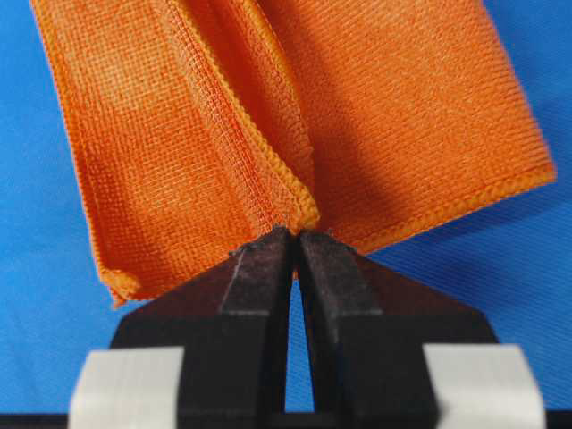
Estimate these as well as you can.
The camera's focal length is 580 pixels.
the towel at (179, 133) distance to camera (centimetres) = 19.5
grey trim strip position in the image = Not in the image
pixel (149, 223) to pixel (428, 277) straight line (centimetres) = 9.4
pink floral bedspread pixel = Can't see any pink floral bedspread
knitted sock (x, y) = Knitted sock not visible
